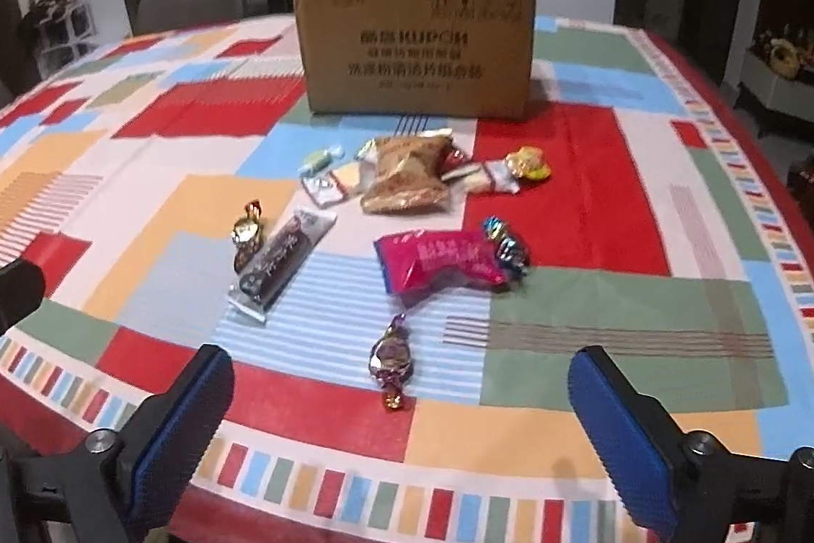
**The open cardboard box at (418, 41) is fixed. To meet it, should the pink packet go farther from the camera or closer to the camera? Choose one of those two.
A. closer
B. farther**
B

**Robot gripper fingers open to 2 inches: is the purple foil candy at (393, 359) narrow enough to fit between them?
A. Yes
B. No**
A

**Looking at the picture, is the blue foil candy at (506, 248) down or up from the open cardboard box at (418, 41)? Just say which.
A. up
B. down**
B

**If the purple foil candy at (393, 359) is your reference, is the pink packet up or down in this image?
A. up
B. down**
A

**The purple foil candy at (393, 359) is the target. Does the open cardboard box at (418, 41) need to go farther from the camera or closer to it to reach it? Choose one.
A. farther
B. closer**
B

